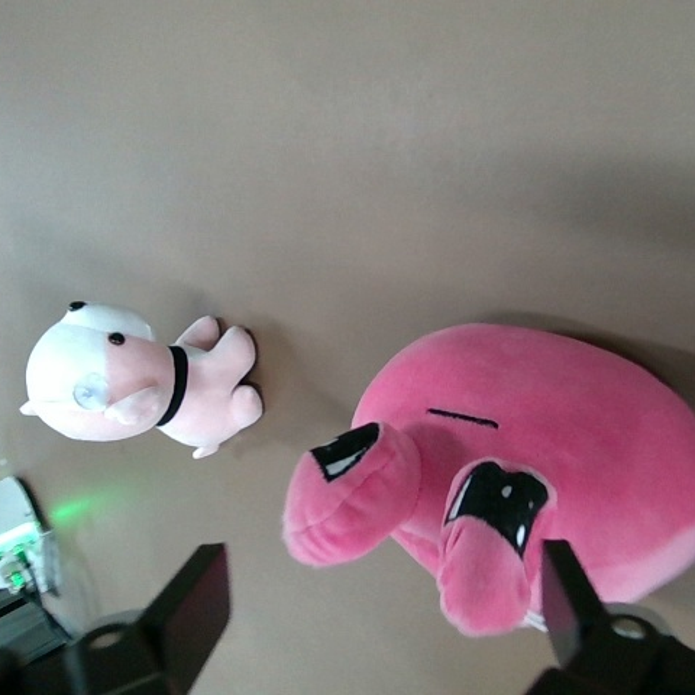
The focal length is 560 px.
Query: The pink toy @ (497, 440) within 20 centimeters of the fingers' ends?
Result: Yes.
